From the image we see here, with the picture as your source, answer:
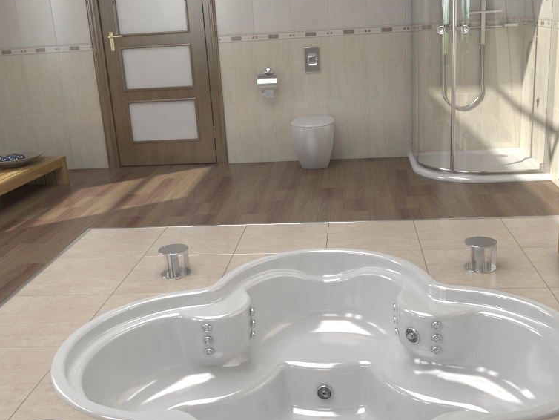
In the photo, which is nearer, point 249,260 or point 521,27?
point 249,260

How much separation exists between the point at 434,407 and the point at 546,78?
8.45 ft

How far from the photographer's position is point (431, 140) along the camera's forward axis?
15.6 ft

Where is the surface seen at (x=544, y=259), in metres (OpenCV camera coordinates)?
(1.29, 0.24, 3.21)

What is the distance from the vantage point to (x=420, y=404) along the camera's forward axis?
2.85 m

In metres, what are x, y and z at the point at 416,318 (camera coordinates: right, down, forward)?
(0.60, 0.47, 2.86)

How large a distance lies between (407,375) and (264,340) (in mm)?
750

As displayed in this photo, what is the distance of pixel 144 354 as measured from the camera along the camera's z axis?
297cm

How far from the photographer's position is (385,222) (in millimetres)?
3885

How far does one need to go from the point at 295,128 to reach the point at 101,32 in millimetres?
1849

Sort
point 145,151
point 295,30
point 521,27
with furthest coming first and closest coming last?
1. point 145,151
2. point 295,30
3. point 521,27

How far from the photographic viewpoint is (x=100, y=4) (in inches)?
213

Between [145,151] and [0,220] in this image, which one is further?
[145,151]

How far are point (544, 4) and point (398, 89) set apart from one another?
54.2 inches

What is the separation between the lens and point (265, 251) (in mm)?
3547

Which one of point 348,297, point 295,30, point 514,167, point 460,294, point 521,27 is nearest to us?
point 460,294

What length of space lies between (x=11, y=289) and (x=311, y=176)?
8.12 ft

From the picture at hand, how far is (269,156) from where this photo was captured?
18.4ft

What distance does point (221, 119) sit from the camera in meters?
5.55

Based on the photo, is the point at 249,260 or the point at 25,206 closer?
the point at 249,260

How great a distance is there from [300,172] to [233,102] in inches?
34.6

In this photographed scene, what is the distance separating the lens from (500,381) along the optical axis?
2.82 meters

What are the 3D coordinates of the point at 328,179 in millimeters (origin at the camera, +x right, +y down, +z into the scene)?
(370, -225, 4926)
